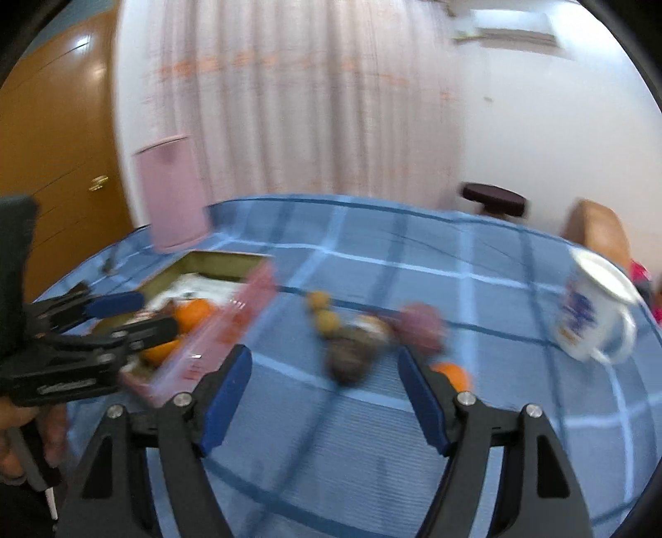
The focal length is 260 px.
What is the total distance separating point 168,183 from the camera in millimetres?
381

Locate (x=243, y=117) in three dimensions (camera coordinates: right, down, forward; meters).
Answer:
(-0.357, -0.748, 0.920)

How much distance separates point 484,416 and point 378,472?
4.09 inches

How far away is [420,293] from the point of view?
0.937ft

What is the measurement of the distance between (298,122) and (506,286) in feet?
4.044

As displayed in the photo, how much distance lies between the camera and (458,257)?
32.6cm

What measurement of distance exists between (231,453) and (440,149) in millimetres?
2374

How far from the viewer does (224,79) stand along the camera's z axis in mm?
806

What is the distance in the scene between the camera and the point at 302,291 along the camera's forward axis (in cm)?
30.1

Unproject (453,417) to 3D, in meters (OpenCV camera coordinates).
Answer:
(0.042, 0.044, 0.066)

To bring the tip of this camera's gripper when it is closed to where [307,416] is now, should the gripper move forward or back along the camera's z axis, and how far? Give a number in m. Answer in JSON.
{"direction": "forward", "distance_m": 0.039}

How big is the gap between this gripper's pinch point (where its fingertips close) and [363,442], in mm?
79

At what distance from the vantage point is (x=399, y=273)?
32.4 centimetres

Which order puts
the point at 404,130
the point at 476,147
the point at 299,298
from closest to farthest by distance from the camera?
1. the point at 299,298
2. the point at 404,130
3. the point at 476,147

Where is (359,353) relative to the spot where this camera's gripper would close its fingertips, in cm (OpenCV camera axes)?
(2.7, 1.8, 6.1)

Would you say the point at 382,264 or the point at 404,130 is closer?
the point at 382,264

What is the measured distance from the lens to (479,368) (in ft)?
0.607

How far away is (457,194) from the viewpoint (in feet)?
7.223

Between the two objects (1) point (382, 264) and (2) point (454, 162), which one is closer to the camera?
(1) point (382, 264)

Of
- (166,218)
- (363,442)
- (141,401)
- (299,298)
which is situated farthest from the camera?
(166,218)

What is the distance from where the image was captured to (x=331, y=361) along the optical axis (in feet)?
0.613

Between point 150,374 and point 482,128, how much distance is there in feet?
8.936

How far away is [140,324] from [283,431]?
0.120 metres

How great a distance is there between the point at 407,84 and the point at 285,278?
74.10 inches

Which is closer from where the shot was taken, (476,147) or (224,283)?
(224,283)

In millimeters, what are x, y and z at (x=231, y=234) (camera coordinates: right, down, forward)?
(-186, -99, 483)

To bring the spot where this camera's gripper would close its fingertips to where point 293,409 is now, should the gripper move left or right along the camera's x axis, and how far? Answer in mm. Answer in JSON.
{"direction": "left", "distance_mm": 24}
